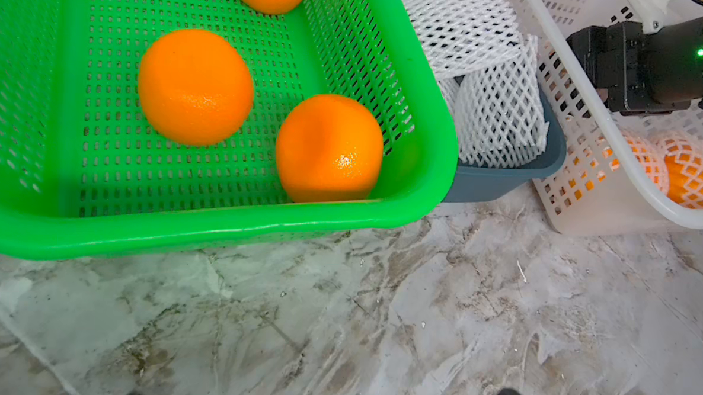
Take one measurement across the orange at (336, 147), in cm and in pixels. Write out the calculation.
Physical size ≈ 6.9 cm
Opposite edges: (276, 150), (383, 145)
Apparent size = sqrt((383 - 276)^2 + (150 - 145)^2) = 107 px
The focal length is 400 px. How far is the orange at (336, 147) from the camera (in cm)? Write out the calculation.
Distance from the camera = focal length * physical size / apparent size = 400 * 6.9 / 107 = 25.8 cm
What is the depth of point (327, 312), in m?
0.26
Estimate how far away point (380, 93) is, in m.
0.28
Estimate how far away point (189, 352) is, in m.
0.23
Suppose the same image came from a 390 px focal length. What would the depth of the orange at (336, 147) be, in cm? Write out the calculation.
Distance from the camera = focal length * physical size / apparent size = 390 * 6.9 / 107 = 25.1 cm
